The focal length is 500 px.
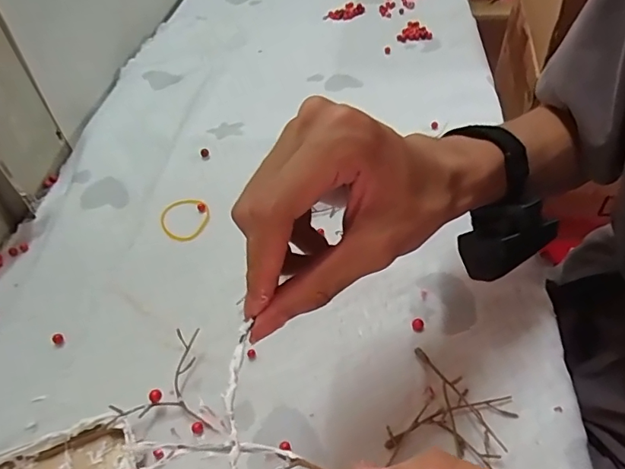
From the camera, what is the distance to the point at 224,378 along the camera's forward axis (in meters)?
0.338

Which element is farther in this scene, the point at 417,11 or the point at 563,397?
the point at 417,11

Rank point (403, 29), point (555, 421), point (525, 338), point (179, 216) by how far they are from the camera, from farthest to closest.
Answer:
point (403, 29), point (179, 216), point (525, 338), point (555, 421)

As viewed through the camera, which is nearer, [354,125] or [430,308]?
[354,125]

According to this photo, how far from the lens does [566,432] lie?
0.289 meters

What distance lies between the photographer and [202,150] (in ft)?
1.670

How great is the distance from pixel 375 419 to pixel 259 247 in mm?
172

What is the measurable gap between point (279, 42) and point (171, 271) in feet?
1.407

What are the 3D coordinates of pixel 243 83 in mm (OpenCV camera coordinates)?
(-85, -188, 626)

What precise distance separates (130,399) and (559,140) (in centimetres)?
34.3

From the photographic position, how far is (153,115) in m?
0.581

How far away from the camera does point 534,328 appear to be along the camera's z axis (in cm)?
34.0

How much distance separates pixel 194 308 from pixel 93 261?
0.114 m

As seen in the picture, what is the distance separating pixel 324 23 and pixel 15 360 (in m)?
0.596

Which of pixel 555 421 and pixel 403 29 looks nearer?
pixel 555 421

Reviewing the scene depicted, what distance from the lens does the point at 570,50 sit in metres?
0.345

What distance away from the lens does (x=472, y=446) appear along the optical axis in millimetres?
290

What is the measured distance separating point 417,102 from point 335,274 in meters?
0.409

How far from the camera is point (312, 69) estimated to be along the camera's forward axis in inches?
25.13

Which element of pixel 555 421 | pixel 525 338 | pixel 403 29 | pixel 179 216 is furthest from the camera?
pixel 403 29

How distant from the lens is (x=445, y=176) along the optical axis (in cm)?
23.6

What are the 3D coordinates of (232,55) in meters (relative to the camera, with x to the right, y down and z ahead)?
(-0.109, -0.244, 0.686)

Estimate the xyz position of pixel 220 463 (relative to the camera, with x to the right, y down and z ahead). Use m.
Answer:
(-0.056, 0.139, 0.299)
